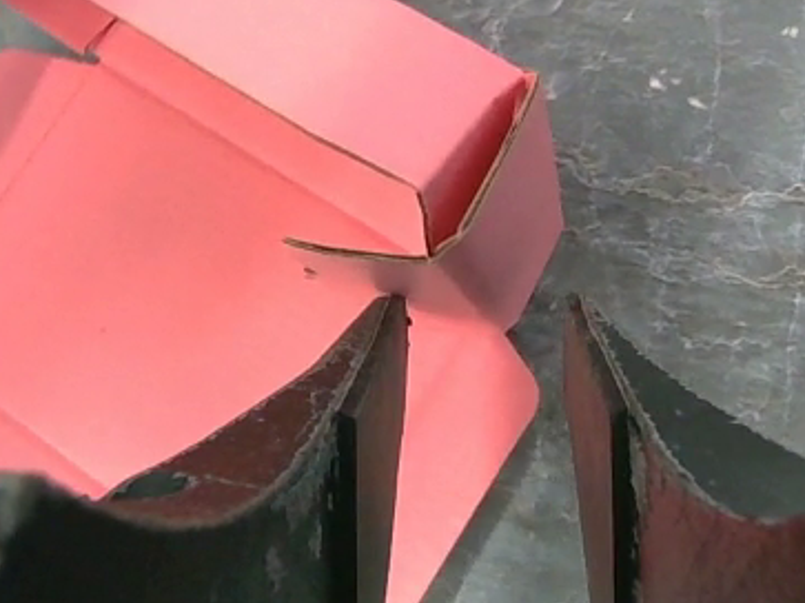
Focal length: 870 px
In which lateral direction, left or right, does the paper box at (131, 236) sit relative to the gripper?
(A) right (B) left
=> (B) left
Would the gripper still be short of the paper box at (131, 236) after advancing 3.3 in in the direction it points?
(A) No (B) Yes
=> (A) No
